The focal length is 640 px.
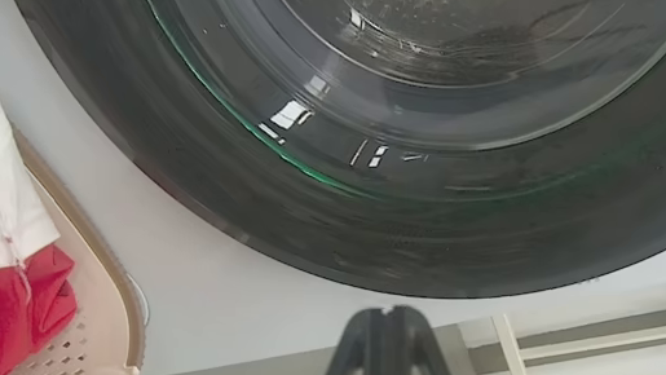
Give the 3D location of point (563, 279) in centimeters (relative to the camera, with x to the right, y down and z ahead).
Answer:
(14.6, 5.9, 38.6)

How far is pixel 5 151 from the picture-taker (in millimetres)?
419

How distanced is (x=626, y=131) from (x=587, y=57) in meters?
0.05

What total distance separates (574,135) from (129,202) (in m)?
0.32

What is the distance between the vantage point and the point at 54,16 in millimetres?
369

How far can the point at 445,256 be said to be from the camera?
0.41m

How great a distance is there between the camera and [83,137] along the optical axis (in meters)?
0.45

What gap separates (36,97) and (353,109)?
214 millimetres

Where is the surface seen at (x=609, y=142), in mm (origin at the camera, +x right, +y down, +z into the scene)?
(160, -26, 354)

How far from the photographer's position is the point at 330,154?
402 millimetres

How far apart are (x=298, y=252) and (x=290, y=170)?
0.194 feet

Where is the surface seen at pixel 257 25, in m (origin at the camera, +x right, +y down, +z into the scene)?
(-0.047, -0.102, 0.410)

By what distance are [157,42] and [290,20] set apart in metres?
0.09

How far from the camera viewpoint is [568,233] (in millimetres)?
374

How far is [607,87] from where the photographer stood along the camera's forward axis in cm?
36.1

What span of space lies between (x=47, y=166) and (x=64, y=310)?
10.4cm

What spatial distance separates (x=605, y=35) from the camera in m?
0.36

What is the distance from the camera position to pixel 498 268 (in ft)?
1.30
